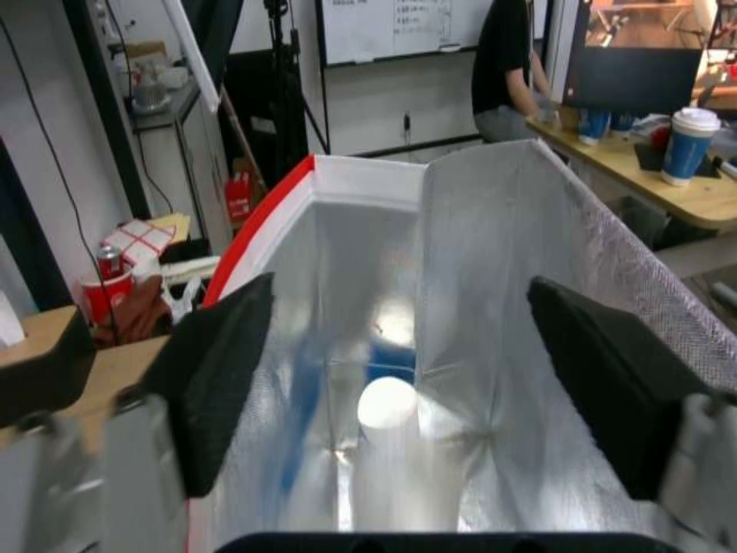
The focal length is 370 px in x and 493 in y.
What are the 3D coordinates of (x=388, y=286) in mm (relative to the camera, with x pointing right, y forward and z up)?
(18, 343, -7)

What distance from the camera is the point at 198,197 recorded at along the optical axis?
1686 mm

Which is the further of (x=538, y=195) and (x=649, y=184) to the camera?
(x=649, y=184)

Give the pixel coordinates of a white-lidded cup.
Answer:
(388,403)

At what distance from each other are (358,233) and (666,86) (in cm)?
110.0

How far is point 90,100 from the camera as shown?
101.6cm

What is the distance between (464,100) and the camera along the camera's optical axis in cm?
277.1

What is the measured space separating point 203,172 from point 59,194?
1061 mm

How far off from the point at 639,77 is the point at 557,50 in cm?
190.3

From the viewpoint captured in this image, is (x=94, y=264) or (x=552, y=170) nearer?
(x=552, y=170)

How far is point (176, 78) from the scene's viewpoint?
1.843 m

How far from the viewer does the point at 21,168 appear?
717 millimetres

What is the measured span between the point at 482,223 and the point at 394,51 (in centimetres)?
222.5

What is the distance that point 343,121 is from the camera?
8.616 feet

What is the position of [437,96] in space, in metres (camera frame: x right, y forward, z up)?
(0.504, 2.708, 0.987)

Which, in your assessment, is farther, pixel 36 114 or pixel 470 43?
pixel 470 43

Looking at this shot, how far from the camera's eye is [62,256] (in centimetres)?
82.1

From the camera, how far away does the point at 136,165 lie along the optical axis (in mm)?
1177
